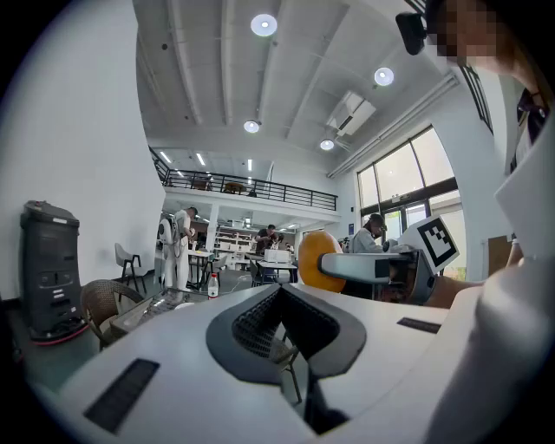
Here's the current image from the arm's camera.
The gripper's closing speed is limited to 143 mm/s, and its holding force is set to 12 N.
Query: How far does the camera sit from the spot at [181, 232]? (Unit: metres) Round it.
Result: 2.0 m.
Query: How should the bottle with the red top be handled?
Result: Grip it gently and keep it upright
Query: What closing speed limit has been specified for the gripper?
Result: 143 mm/s
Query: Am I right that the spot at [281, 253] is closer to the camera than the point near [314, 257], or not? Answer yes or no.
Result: No.
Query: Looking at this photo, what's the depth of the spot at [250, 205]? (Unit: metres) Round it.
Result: 4.6 m.
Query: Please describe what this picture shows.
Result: A wide-angle view shows a bright, high-ceilinged indoor space with a railed upper level, several people, chairs and tables, and a gripper in the foreground.
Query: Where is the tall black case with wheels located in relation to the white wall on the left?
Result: Next to the wall, in front of it
